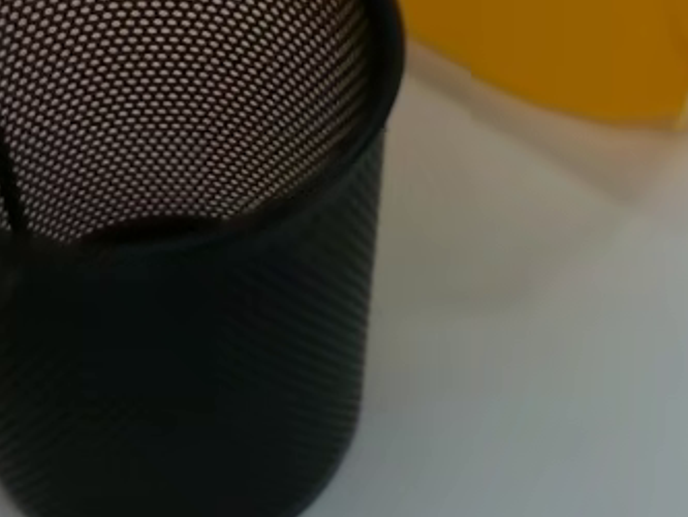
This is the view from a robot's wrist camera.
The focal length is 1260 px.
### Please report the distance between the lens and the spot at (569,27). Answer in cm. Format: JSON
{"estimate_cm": 28.0}

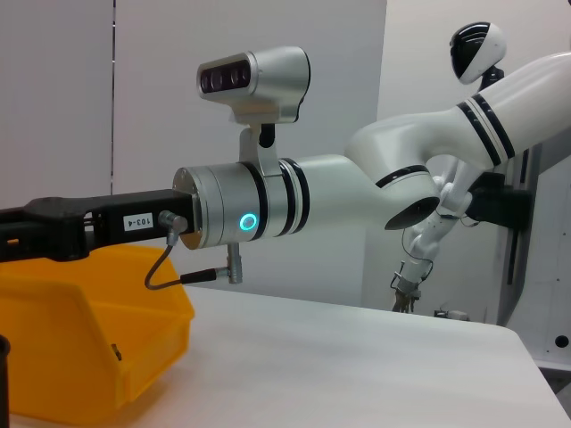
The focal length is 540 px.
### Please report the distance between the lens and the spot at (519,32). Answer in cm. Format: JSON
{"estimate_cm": 231.0}

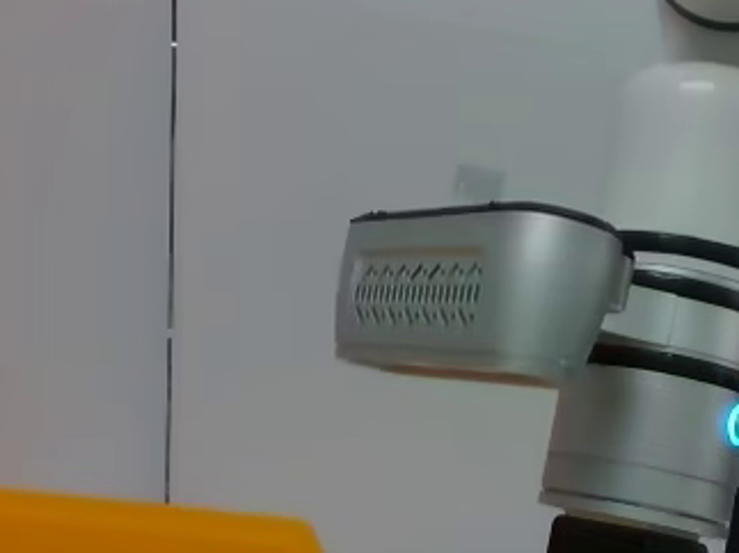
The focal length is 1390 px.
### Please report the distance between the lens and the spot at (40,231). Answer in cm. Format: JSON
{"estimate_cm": 75.7}

